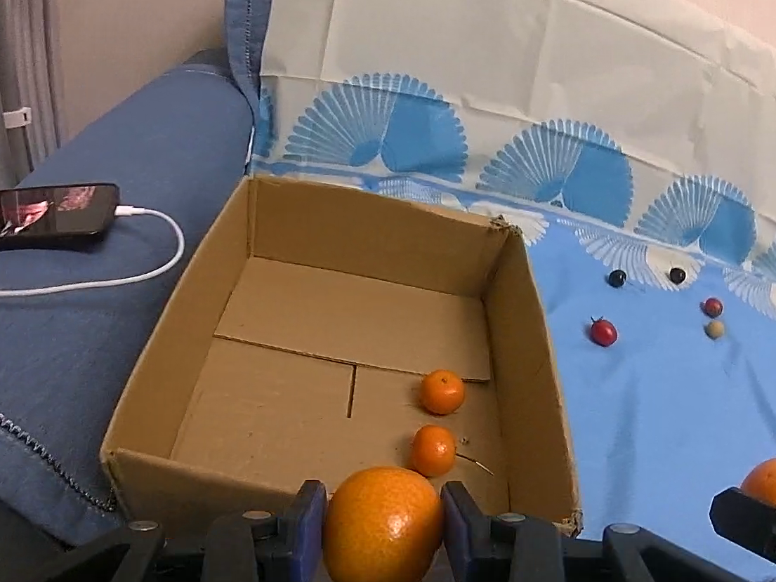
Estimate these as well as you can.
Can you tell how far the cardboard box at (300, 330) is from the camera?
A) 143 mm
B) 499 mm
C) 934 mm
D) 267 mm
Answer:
B
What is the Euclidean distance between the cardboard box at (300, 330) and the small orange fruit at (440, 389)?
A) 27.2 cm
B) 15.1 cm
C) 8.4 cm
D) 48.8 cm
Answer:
B
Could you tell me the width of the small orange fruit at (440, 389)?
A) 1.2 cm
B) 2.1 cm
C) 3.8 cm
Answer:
C
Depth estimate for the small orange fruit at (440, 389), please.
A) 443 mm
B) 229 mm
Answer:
A
